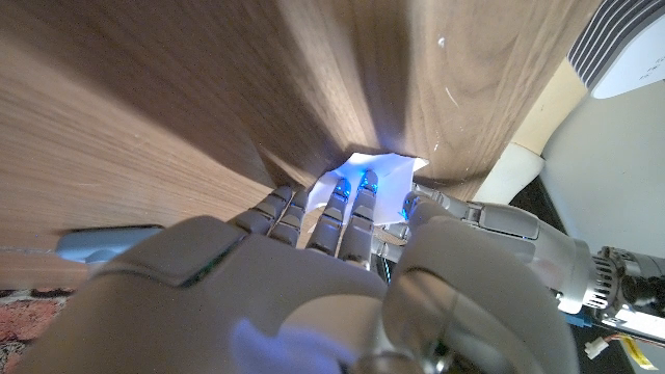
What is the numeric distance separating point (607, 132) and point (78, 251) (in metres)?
1.831

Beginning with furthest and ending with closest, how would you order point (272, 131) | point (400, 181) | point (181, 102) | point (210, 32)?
point (400, 181) > point (272, 131) > point (181, 102) > point (210, 32)

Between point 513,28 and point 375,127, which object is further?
point 375,127

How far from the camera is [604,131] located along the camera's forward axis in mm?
1147

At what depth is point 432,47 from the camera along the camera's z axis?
0.324 feet

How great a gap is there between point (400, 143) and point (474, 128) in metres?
0.052

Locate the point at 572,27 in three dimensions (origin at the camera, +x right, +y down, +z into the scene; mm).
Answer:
(103, -68, 101)

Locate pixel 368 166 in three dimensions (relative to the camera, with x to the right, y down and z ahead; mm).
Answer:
(23, -20, 171)

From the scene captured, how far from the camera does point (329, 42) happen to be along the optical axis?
0.090m

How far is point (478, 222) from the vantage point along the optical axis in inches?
8.90

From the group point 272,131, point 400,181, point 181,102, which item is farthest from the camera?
point 400,181

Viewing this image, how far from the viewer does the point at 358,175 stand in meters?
0.172

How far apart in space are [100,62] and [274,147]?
0.078 m

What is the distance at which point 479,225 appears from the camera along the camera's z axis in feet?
0.740

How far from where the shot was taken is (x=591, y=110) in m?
1.177

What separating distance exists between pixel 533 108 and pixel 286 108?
1539 millimetres

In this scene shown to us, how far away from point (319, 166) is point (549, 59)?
140mm

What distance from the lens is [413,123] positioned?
0.145 m

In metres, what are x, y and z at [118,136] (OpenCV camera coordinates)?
(-0.110, -0.027, 0.116)

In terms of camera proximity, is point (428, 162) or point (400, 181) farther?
point (428, 162)

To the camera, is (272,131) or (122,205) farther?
(122,205)

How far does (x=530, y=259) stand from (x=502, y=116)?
136 millimetres

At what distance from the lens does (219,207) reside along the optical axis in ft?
0.700
